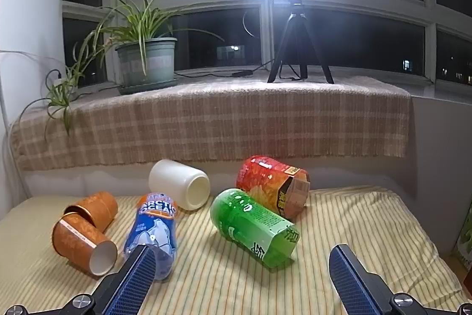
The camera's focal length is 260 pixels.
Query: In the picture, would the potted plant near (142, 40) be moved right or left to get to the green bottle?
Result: right
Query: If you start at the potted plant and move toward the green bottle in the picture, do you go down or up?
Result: down
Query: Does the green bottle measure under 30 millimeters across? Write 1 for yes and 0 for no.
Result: 0
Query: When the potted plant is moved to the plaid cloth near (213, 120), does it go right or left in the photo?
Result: right
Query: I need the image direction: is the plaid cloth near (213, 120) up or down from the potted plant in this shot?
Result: down
